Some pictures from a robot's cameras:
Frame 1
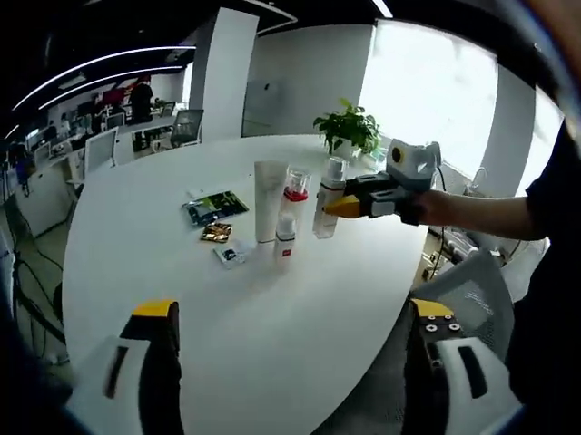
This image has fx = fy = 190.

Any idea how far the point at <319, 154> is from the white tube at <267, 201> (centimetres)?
85.7 centimetres

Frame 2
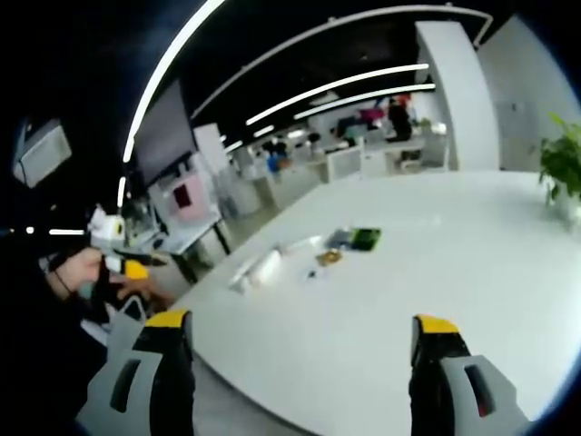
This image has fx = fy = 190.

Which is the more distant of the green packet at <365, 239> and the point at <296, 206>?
the point at <296, 206>

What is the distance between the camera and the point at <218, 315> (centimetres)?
42.9 centimetres

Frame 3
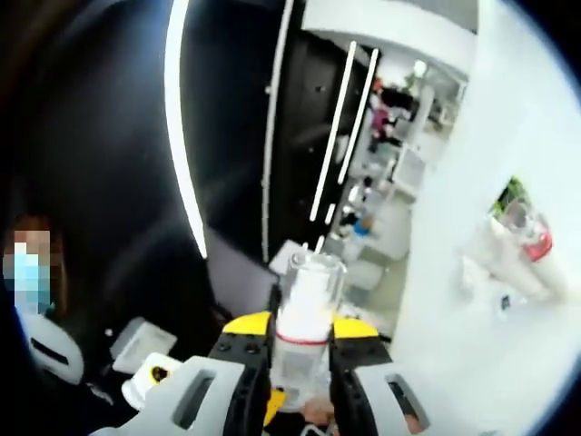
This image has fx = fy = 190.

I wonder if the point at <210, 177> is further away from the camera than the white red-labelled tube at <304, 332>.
yes

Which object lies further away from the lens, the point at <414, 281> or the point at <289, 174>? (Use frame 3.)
the point at <289, 174>

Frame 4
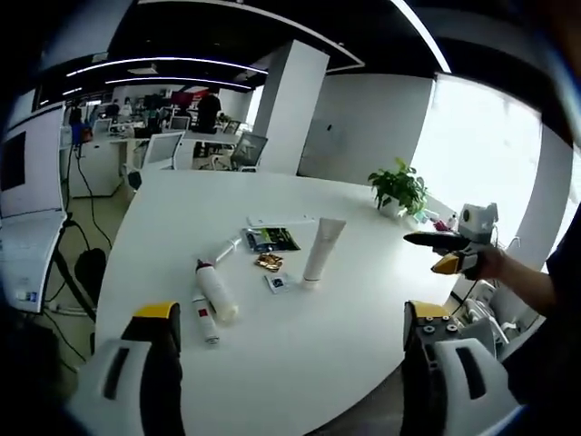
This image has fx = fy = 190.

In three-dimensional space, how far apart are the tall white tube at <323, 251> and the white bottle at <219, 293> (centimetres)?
22.3 centimetres

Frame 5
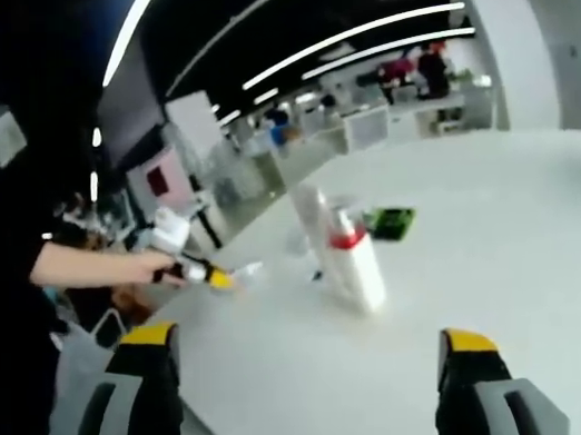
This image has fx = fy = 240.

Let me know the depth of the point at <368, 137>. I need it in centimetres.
180.6 centimetres

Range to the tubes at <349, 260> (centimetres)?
25.5 centimetres

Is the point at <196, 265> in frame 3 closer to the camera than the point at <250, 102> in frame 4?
yes

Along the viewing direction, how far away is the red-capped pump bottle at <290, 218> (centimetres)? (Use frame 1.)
28.7 centimetres

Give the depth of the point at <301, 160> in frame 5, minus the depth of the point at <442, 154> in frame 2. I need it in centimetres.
143.7 centimetres

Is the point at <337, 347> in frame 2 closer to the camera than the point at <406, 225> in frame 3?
yes

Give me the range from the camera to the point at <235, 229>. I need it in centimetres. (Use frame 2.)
338.7 centimetres

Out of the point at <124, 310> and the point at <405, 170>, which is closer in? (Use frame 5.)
the point at <405, 170>

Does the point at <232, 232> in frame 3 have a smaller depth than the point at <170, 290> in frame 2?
no

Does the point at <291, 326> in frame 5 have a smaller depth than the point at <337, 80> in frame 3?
yes

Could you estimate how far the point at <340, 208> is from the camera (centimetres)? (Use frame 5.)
24.8 centimetres

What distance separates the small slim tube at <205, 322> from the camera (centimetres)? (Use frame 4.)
26.4 centimetres

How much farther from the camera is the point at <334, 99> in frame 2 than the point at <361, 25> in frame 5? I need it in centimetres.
79.9 centimetres

